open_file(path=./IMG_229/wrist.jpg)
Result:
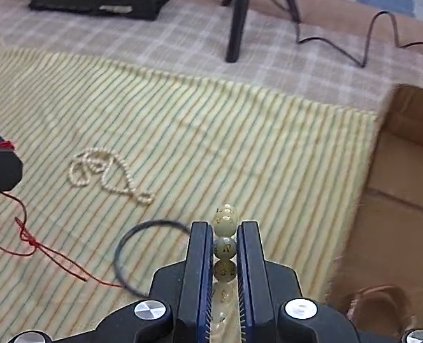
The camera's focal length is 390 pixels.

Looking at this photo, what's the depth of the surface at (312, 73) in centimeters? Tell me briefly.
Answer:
The surface at (312, 73) sits about 43.7 cm away.
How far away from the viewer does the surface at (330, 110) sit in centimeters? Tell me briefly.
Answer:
Maybe 39.2 cm.
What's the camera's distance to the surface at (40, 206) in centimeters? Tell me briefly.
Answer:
The surface at (40, 206) sits about 32.8 cm away.
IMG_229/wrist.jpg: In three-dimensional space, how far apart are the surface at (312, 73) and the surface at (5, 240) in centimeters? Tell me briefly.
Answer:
I'd say 37.0 cm.
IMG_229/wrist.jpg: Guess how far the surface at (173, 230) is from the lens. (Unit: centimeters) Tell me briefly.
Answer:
I'd estimate 31.6 cm.
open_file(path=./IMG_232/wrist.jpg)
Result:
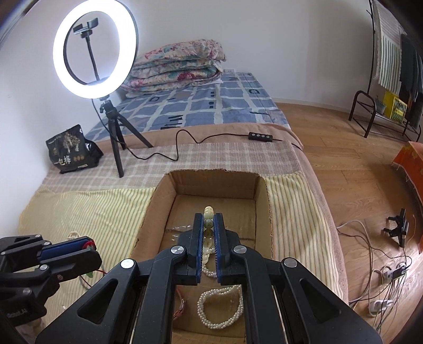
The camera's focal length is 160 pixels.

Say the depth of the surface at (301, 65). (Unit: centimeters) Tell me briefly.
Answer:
About 108.3 cm.
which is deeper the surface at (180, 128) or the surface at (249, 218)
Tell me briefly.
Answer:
It would be the surface at (180, 128).
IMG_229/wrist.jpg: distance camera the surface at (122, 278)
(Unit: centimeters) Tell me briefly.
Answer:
Somewhere near 28.8 cm.
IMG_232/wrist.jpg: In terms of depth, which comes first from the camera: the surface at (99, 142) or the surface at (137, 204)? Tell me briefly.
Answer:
The surface at (137, 204) is the nearer one.
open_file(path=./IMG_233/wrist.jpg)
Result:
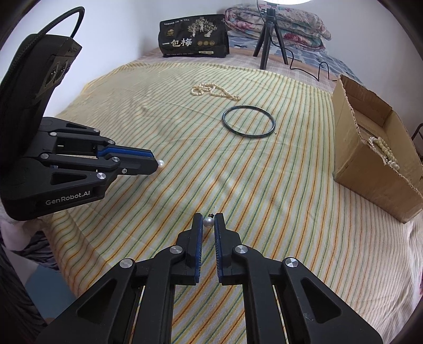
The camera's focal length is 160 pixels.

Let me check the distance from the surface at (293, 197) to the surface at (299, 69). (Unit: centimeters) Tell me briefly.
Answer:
About 43.6 cm apart.
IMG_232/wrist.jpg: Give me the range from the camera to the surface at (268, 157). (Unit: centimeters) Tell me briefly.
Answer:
Close to 37.5 cm.
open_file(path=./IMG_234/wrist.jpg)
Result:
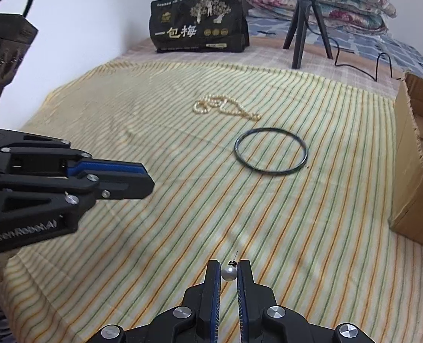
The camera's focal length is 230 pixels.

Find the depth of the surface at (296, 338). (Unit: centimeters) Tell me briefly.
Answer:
The camera is 5.5 cm from the surface at (296, 338).
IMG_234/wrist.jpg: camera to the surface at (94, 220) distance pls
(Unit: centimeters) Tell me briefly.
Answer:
It's about 18.8 cm away.
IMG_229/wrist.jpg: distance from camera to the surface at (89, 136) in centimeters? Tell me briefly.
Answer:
Around 37.8 cm.
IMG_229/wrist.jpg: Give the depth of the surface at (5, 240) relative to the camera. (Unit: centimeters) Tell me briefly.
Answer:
I'd estimate 30.8 cm.
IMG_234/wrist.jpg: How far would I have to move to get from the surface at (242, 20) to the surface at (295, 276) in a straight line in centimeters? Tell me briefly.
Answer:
Estimated: 50.4 cm.
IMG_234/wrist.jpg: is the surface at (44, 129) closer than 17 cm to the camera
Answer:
No
